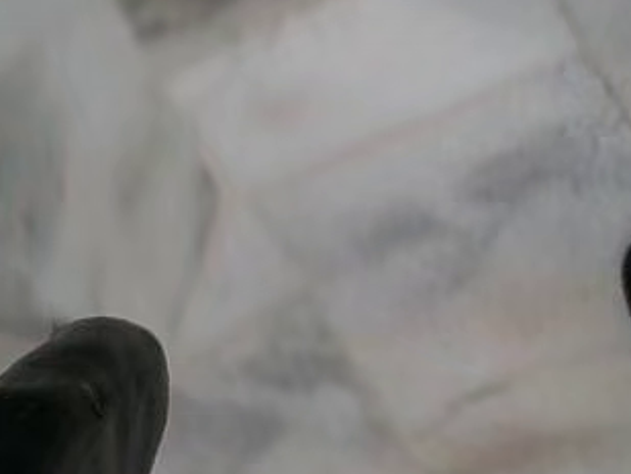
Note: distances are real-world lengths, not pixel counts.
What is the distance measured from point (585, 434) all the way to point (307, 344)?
226mm

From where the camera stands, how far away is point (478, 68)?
62.0cm

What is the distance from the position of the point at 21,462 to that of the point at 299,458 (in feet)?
2.059

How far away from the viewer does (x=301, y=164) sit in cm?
66.4

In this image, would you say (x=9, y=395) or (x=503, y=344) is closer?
(x=9, y=395)

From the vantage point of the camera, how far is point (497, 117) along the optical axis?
24.30 inches

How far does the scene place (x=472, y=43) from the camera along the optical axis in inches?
24.41

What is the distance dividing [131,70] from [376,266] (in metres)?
0.258

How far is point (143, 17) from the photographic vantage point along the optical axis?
0.701 m

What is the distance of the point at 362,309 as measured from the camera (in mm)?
654

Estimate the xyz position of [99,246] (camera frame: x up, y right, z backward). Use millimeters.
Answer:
(-9, -181, -721)

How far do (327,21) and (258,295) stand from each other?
0.220 metres

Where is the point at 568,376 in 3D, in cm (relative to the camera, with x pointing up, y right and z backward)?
(-10.5, 19.1, -61.3)

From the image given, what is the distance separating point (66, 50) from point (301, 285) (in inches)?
11.05

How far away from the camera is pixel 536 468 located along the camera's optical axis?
0.623 metres

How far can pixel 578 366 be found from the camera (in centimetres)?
61.1

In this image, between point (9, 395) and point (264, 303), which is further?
point (264, 303)

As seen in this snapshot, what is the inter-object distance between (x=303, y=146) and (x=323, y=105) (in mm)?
35

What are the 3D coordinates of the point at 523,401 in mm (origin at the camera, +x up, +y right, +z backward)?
(-125, 158, -621)

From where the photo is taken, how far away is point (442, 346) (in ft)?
2.088
